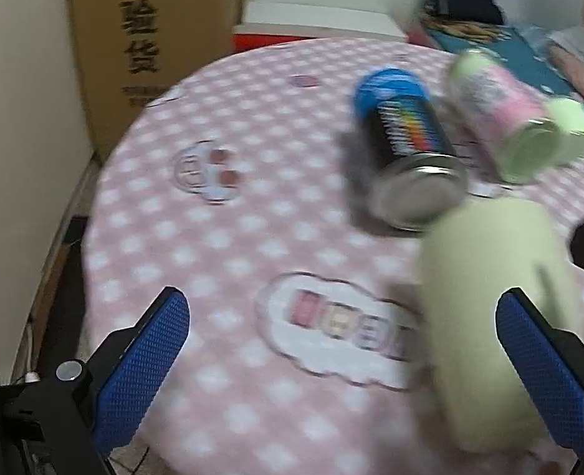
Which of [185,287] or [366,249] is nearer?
[185,287]

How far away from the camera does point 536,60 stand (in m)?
1.30

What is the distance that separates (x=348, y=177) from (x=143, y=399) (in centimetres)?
22.5

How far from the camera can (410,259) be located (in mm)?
234

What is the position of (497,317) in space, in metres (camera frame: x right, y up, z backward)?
(0.063, -0.027, -0.107)

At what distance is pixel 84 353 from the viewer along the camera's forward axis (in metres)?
0.89

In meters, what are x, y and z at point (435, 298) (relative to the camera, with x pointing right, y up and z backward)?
(0.064, -0.029, -0.164)

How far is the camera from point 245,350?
0.19m

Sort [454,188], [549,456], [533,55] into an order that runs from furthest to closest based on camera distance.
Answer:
[533,55], [454,188], [549,456]

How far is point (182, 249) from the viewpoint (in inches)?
8.88

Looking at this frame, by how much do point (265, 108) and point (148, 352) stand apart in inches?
10.97

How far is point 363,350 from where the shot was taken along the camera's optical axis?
19.4 centimetres

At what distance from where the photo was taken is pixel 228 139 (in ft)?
0.98

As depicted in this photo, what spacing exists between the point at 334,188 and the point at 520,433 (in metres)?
0.20

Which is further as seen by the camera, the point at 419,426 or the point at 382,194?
the point at 382,194

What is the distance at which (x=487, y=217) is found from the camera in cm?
15.7

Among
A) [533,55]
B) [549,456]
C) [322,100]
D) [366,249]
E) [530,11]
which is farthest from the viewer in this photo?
[530,11]

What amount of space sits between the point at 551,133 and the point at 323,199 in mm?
194

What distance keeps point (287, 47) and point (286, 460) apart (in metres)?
0.43

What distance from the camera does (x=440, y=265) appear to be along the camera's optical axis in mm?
165

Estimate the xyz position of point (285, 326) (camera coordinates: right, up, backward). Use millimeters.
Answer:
(-4, -47, -200)

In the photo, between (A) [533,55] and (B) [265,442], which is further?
(A) [533,55]

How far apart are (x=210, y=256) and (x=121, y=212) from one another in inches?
2.85
